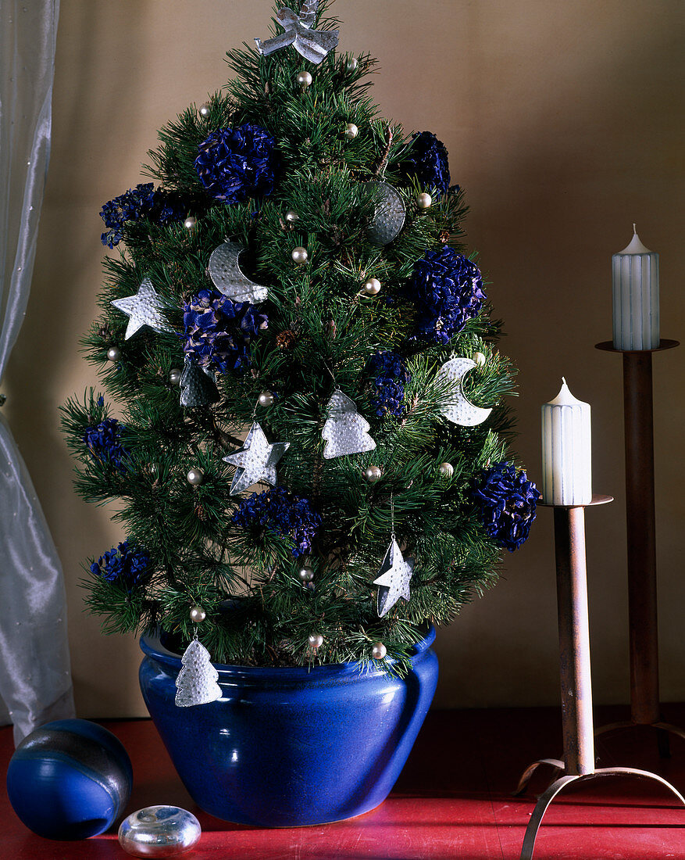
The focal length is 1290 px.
Query: How far into the scene is the blue glass ball at (69,780), counting from the camera? Use m. Number only.
Result: 1.32
Query: How far into the scene is the silver tree-shaped ornament at (344,428), counting from the camera? Use m. Number only.
Result: 1.22
Query: How far into the scene is the silver crescent moon ornament at (457,395), counting from the camera? Use m. Number only.
Result: 1.28
